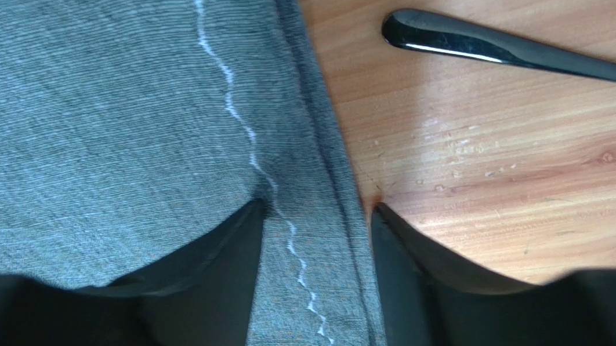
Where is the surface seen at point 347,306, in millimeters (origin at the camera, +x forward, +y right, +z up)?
(184, 20, -66)

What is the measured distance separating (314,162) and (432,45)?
56 mm

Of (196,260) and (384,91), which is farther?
(384,91)

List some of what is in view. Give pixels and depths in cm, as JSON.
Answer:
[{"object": "black utensil", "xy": [509, 46], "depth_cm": 10.8}]

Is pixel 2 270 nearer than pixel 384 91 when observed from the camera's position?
No

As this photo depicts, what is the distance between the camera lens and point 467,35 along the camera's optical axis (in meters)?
0.107

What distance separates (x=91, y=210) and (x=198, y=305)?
0.355ft

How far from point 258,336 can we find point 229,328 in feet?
0.386

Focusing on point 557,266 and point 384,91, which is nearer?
point 384,91

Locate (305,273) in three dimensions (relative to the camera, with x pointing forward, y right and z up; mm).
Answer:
(171, -1, -46)

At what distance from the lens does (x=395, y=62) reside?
11.5cm

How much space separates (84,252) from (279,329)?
3.99 inches

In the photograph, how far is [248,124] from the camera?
12.9 cm

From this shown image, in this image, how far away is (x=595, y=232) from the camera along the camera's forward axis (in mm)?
151

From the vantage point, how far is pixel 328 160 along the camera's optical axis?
0.136 meters

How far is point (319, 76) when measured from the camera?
0.118 metres

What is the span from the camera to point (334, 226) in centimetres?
15.4

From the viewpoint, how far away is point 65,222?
0.161 meters
